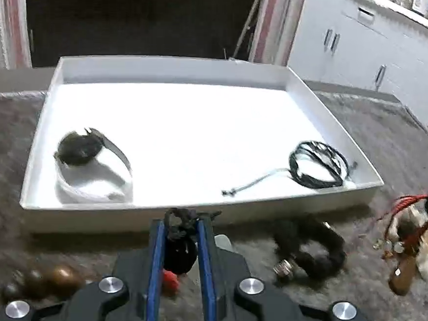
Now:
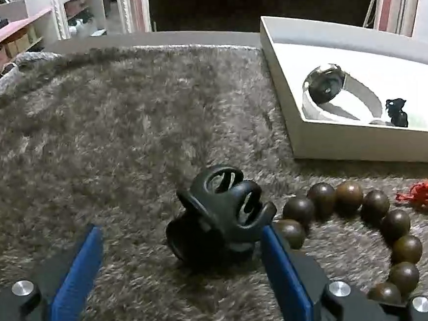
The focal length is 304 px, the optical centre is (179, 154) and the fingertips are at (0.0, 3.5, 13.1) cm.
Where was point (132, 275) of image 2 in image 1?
out of view
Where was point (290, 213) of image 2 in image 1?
[4, 295]
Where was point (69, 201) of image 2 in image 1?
out of view
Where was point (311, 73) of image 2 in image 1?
[63, 140]
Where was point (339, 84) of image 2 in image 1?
[96, 147]
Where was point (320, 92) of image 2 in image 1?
[77, 155]
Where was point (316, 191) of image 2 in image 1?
[28, 274]
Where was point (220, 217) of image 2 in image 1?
out of view
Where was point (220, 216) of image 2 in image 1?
out of view
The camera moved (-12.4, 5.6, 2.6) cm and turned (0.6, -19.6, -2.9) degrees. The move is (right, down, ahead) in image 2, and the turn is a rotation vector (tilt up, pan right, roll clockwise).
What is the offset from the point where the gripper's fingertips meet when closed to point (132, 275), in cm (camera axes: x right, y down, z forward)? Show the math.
In image 1: out of view, so can't triangulate
Estimated depth: about 14.9 cm
Right of the camera: about -2.4 cm
Down from the camera: about 6.3 cm
Offset = (right, down, depth) - fingertips = (-2.4, 6.3, 14.9) - (0.0, 3.5, 13.1) = (-2.4, 2.8, 1.8) cm
Between the fingers? no
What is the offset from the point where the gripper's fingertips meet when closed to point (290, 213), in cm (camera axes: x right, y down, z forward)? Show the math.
In image 1: (4, 295)
Lens distortion: too large to triangulate
Estimated depth: about 16.2 cm
Right of the camera: about 6.3 cm
Down from the camera: about 3.3 cm
Offset = (right, down, depth) - fingertips = (6.3, 3.3, 16.2) - (0.0, 3.5, 13.1) = (6.3, -0.2, 3.1) cm
Between the fingers? no
